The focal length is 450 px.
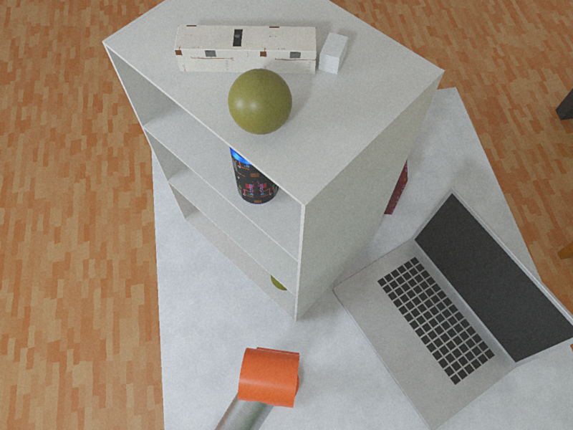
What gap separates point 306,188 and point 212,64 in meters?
0.212

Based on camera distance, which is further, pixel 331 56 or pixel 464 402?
pixel 464 402

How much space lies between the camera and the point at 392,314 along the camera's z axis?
995mm

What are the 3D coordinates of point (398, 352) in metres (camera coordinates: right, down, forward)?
(0.238, 0.291, 0.959)

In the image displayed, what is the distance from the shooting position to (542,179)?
6.644 feet

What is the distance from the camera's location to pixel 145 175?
2033 millimetres

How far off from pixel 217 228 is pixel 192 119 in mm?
367

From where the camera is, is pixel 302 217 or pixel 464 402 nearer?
pixel 302 217

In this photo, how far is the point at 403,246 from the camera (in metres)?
1.068

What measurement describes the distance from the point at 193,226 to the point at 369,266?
1.413ft

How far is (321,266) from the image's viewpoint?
81.6 centimetres

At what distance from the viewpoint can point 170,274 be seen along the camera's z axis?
104.8 centimetres

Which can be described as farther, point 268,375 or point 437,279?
point 437,279

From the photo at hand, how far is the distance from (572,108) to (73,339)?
7.772 feet

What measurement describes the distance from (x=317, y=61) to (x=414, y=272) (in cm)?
60.5

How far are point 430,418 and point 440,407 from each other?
0.029 m

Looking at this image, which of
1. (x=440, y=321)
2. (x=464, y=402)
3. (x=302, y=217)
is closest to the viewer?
(x=302, y=217)

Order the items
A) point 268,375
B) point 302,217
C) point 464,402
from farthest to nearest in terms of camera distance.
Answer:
point 464,402
point 268,375
point 302,217

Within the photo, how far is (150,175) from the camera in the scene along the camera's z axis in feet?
6.670

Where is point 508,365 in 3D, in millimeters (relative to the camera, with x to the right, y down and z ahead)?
(464, 316, 947)

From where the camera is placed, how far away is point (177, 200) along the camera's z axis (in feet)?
3.363

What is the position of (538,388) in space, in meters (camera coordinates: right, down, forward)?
(0.523, 0.360, 0.938)

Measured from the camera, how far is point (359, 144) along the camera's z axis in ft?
1.780
